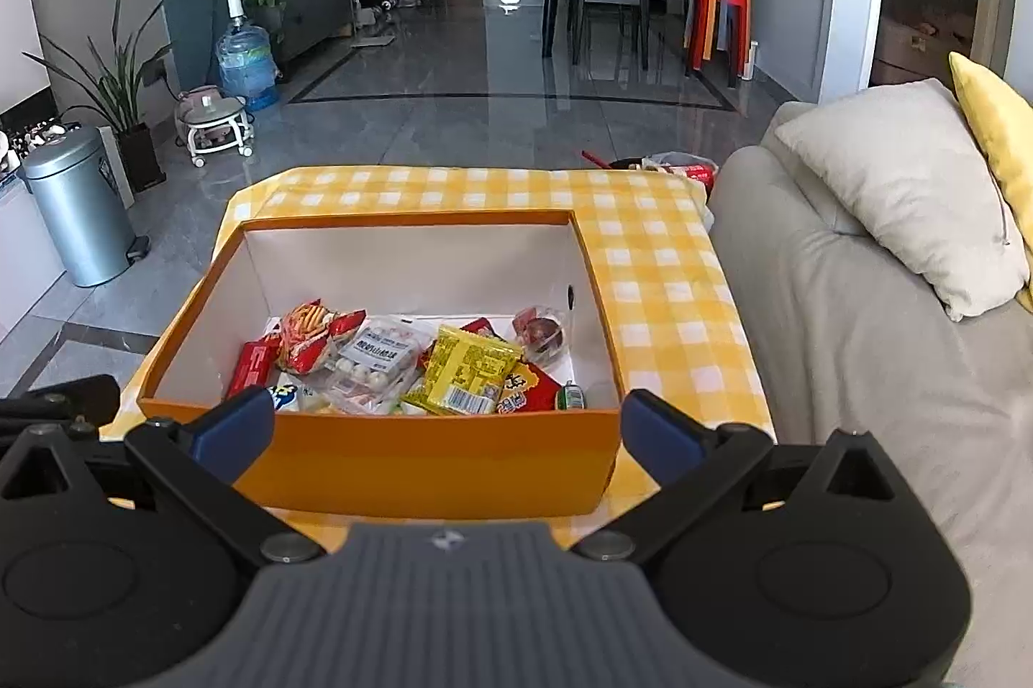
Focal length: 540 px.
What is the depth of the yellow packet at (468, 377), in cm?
41.2
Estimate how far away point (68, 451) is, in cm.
6.7
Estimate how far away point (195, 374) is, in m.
0.364
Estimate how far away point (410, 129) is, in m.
2.039
